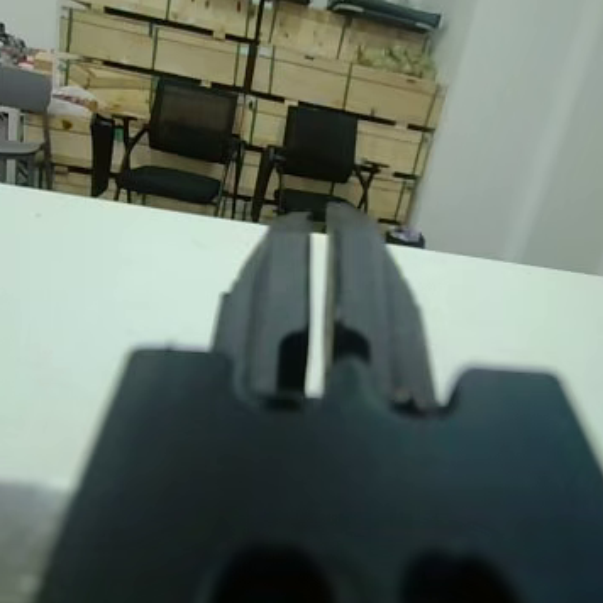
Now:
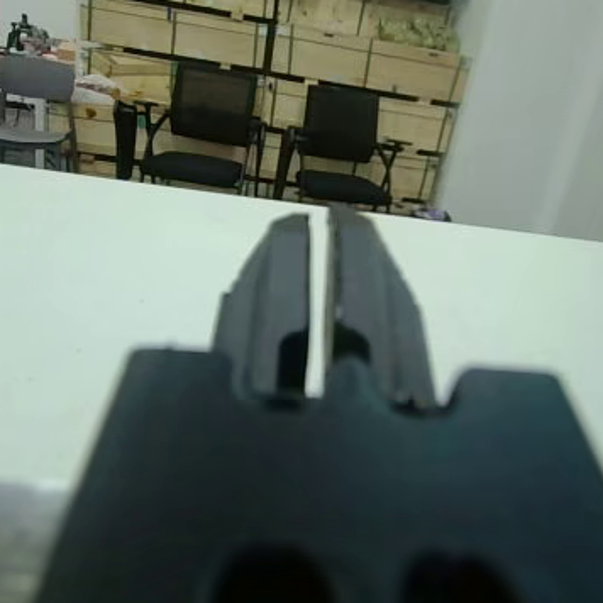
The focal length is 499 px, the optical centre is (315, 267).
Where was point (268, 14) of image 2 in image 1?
[250, 34]
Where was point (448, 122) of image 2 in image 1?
[423, 147]
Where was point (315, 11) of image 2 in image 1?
[297, 33]
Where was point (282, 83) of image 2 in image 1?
[262, 102]
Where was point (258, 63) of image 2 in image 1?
[238, 82]
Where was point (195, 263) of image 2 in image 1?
[176, 286]
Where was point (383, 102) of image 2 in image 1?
[361, 125]
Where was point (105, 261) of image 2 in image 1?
[83, 283]
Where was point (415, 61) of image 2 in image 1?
[393, 87]
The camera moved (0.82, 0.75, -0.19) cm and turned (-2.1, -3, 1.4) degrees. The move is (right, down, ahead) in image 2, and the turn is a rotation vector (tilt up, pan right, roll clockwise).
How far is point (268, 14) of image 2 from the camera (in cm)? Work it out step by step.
Same point in image 1: (250, 34)
Lens distortion: small
Without the rotation = (250, 34) rotated by (2.1, 3, -1.4) degrees = (270, 14)
Disparity in x = 270 - 268 = 2 px, too small to triangulate
Depth by eye ≈ 281.1 cm
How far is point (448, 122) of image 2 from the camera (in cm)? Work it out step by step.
Same point in image 1: (423, 147)
Lens distortion: small
Without the rotation = (423, 147) rotated by (2.1, 3, -1.4) degrees = (449, 123)
Disparity in x = 449 - 448 = 1 px, too small to triangulate
Depth by eye ≈ 283.7 cm
